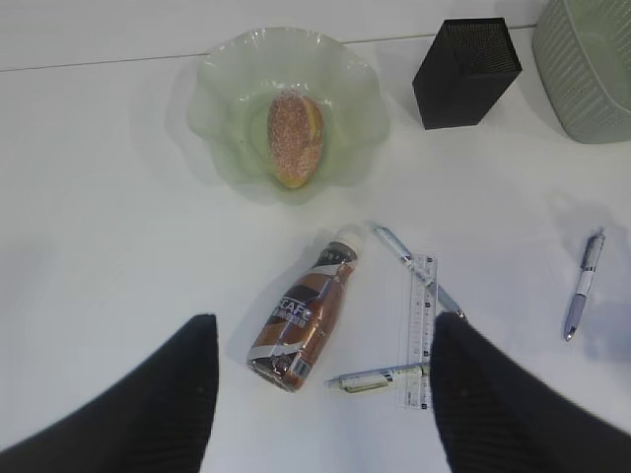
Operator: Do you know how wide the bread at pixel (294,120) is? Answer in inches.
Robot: 2 in.
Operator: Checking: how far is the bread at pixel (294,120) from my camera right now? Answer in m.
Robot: 0.51 m.
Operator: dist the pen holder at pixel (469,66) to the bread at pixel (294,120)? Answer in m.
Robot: 0.19 m.
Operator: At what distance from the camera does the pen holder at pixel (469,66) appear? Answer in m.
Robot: 0.51 m.
